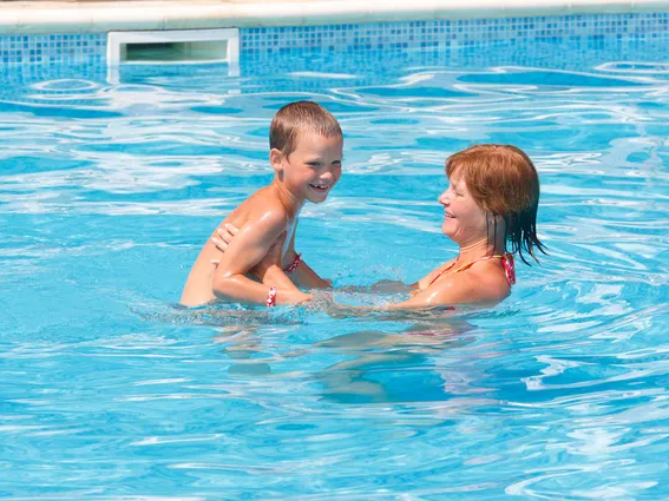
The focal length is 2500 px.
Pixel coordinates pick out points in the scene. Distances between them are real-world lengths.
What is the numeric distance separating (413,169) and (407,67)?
6205mm

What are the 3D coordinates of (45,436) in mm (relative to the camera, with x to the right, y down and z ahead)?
(-923, 595, 7970)

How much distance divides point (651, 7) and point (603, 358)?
1471 centimetres

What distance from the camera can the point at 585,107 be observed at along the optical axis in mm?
18395

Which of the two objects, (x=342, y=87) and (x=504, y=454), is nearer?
(x=504, y=454)

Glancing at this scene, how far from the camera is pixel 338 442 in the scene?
784cm

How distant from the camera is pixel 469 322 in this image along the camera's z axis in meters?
9.77

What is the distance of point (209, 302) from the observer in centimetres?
1020

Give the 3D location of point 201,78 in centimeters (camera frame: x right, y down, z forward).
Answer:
(-110, -142, 2056)

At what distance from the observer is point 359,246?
12.8m

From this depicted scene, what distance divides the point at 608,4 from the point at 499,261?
1408 centimetres

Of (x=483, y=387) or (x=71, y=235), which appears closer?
(x=483, y=387)

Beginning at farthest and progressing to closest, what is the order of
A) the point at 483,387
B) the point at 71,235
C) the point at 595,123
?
the point at 595,123 > the point at 71,235 > the point at 483,387

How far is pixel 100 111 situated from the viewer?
18.2 meters

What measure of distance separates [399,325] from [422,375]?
83cm

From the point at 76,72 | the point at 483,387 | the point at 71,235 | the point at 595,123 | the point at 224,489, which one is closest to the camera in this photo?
the point at 224,489

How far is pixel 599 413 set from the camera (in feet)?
27.3

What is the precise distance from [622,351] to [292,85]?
421 inches

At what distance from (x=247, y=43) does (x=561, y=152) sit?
628 cm

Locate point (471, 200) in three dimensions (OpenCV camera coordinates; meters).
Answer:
(0.52, -0.19, 9.44)

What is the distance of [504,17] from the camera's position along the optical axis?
23.0m

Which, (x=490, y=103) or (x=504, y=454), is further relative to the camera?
(x=490, y=103)

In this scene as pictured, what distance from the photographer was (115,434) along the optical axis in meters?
8.01
